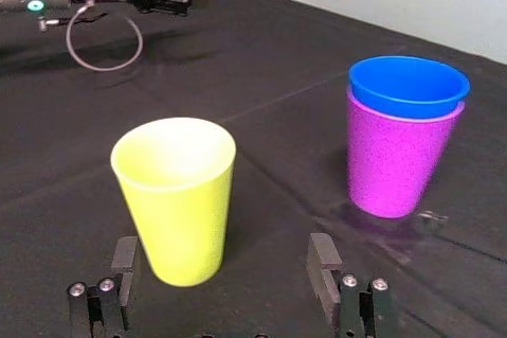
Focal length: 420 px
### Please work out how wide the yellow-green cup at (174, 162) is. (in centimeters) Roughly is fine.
5 centimeters.

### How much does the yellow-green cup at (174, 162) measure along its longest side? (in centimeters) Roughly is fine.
9 centimeters.

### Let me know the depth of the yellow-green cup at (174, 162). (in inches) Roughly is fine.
10 inches.

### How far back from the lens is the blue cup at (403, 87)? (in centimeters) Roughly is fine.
27 centimeters.

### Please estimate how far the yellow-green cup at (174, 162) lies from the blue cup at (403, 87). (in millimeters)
160 millimeters.

